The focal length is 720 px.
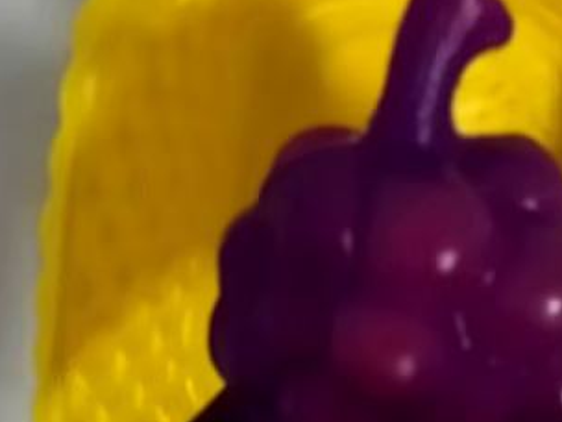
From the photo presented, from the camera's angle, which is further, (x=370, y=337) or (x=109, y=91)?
(x=109, y=91)

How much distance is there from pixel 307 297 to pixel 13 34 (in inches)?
9.67

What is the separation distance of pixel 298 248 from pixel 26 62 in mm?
234

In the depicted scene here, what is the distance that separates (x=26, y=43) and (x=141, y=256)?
0.417 feet

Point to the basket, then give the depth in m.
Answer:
(137, 182), 0.224 m

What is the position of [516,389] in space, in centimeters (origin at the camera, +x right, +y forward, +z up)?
(3.4, 9.8, -2.6)

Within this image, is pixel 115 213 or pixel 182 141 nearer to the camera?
pixel 115 213

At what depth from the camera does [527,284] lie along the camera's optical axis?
0.097 meters

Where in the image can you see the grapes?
(409, 317)

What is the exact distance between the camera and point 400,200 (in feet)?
0.327

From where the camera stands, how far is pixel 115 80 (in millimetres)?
194

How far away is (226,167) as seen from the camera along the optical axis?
0.275m

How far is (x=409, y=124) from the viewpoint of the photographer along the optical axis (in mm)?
105

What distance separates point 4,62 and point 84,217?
0.474 ft

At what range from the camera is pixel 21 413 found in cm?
31.6

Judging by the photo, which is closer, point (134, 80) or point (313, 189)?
point (313, 189)

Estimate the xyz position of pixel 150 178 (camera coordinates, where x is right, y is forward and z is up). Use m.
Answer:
(-0.043, 0.232, 0.011)

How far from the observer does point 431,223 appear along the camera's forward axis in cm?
9.8

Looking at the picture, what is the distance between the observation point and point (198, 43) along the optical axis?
23.6 cm
